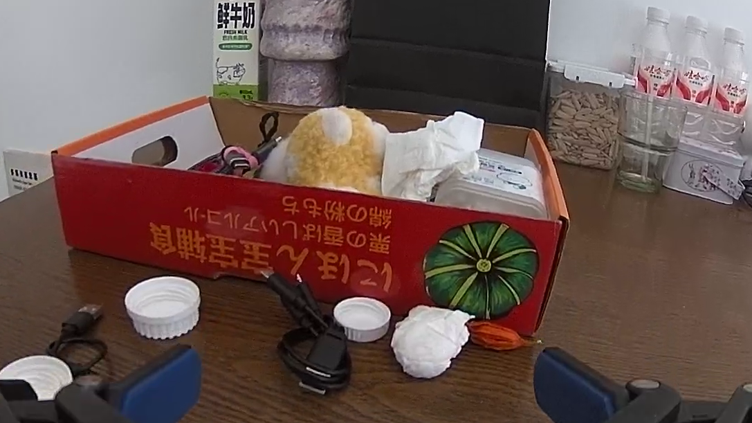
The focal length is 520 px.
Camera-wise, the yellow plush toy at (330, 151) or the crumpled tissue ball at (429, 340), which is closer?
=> the crumpled tissue ball
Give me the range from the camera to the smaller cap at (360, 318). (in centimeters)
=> 27.0 centimeters
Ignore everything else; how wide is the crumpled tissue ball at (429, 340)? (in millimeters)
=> 34 millimeters
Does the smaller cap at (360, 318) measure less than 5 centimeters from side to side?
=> yes
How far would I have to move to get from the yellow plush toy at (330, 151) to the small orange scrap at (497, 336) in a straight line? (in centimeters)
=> 14.0 centimeters
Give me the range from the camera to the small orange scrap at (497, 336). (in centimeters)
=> 25.9 centimeters
